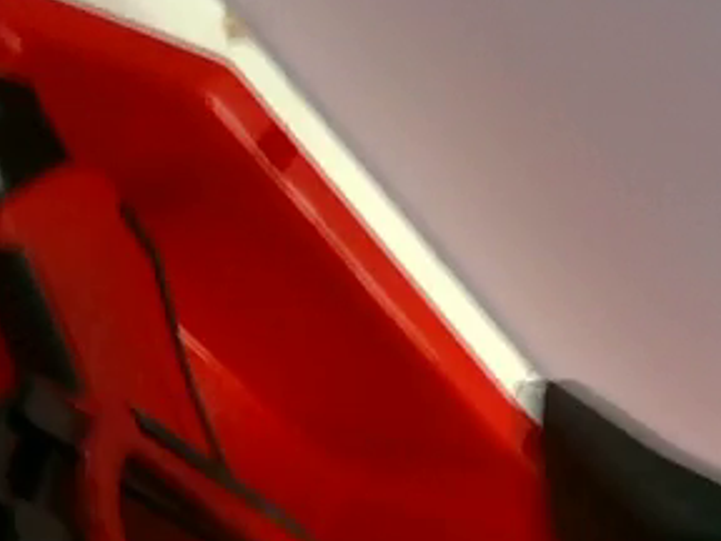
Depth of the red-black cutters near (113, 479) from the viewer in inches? 6.5
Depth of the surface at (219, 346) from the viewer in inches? 8.7
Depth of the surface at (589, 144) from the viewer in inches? 9.0
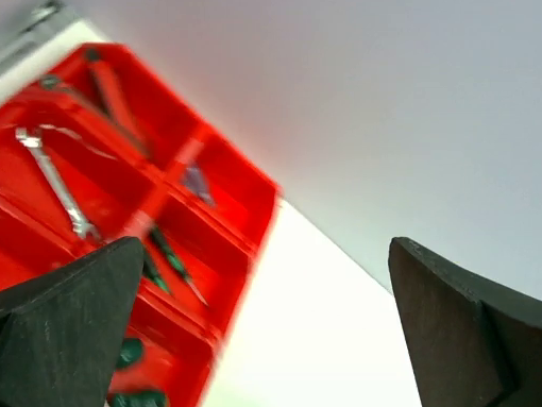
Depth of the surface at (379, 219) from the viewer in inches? 27.5
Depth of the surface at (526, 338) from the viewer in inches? 2.6
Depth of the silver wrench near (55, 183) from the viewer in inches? 19.2
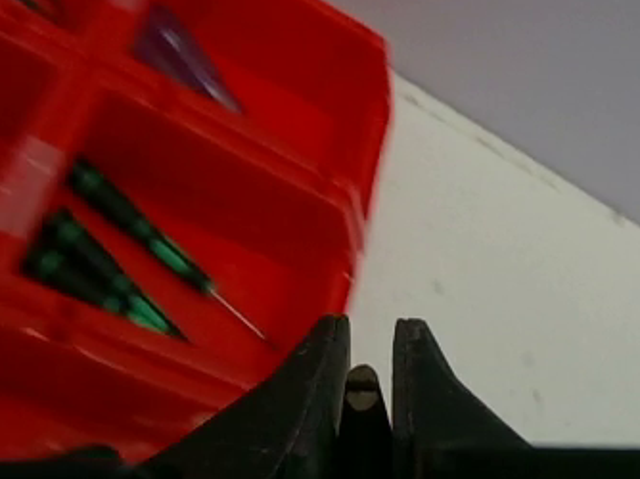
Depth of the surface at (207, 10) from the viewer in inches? 18.1
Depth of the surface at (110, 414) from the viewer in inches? 13.8
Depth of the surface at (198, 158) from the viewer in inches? 15.1
